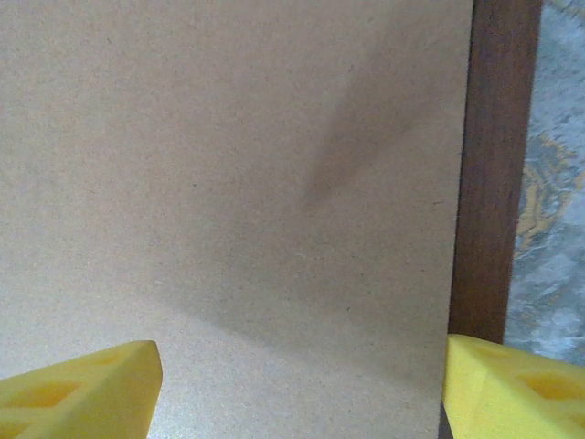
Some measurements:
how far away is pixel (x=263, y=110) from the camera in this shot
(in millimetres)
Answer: 96 millimetres
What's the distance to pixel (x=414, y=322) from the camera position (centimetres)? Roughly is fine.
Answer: 9 centimetres
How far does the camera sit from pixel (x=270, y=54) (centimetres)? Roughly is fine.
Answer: 9 centimetres
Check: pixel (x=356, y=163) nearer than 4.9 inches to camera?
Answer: yes
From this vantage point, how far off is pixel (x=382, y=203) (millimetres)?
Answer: 91 millimetres
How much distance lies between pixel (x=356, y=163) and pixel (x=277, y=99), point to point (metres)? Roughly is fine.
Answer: 0.03 metres
